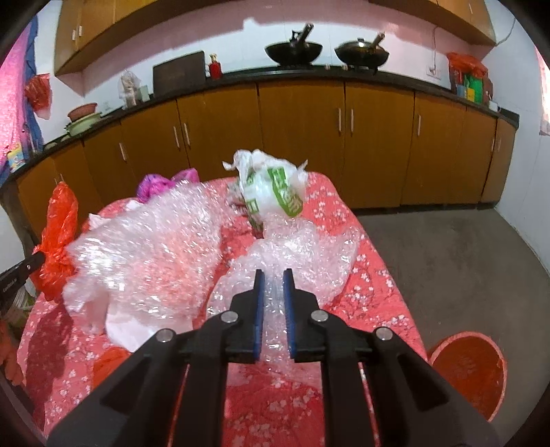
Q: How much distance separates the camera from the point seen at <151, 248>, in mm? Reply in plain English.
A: Looks like 154 millimetres.
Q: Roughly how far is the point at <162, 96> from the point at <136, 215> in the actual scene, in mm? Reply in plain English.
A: My estimate is 931 millimetres.
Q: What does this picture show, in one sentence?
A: It shows a robot gripper's view of a kitchen table covered with a floral cloth and crumpled plastic bags.
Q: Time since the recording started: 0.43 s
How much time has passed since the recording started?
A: 0.43 seconds have passed since the recording started.
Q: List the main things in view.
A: Plastic bags, floral-covered table, wooden cabinets, dark pans, bowls, reddish tub, black gripper fingers.
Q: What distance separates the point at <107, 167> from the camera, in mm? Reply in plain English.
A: Depth: 959 millimetres.
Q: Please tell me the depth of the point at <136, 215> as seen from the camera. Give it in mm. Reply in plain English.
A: Maybe 171 millimetres.
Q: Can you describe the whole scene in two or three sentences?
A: A table with a red and white floral cover stands in a kitchen, piled with clear, white and orange plastic bags. Behind it, curved wooden cabinets with a dark countertop run along the wall, with two dark pans on top. Black gripper fingers reach in from the bottom of the view, and a reddish round tub sits on the grey floor to the right.
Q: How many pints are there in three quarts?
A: There are six pints in three quarts.
